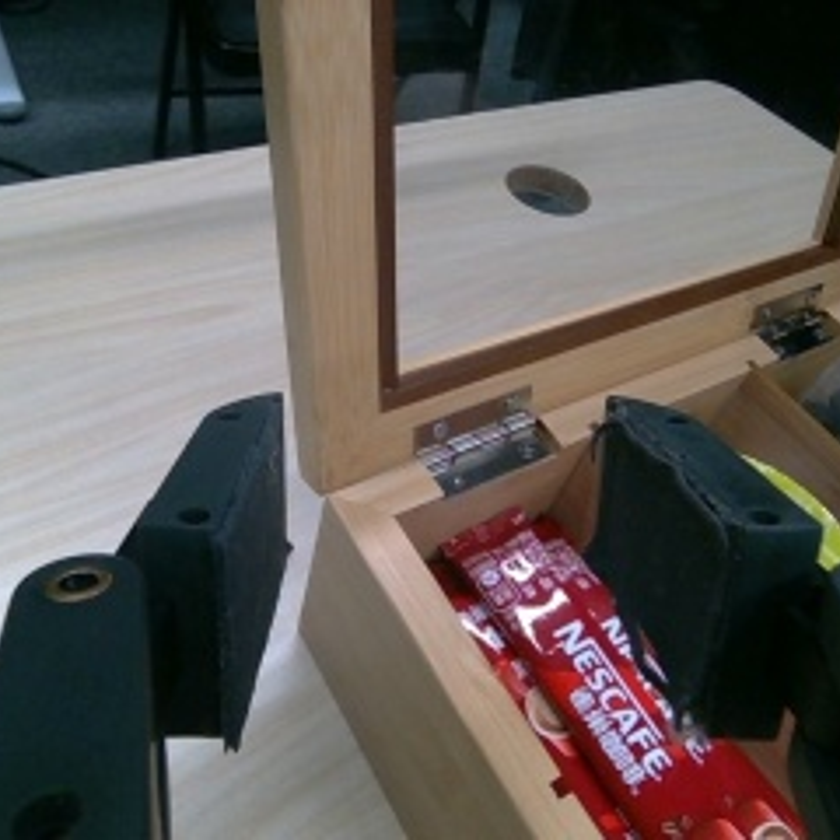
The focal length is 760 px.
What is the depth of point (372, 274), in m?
0.164
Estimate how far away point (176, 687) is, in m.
0.082
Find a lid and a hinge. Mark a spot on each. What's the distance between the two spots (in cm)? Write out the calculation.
Lid: pixel (600, 218), depth: about 20.9 cm
Hinge: pixel (481, 442), depth: about 20.1 cm
Gap across the image: about 7.0 cm
Depth gap = 20.9 - 20.1 = 0.8 cm
Straight-line distance = sqrt(gap across the image^2 + depth gap^2) = sqrt(7.0^2 + 0.8^2) = 7.0 cm
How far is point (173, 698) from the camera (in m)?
0.083
